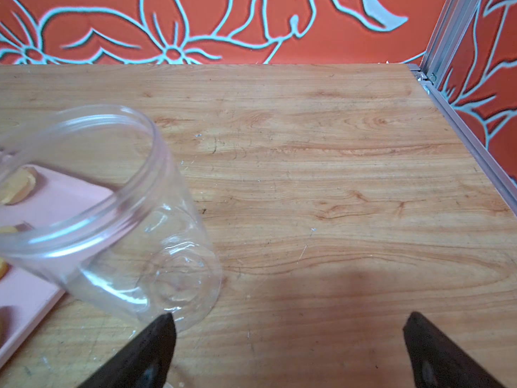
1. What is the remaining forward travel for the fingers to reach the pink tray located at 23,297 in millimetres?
approx. 52 millimeters
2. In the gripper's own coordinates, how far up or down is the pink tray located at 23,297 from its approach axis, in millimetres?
47 millimeters down
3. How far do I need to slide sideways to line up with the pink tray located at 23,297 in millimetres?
186 millimeters left
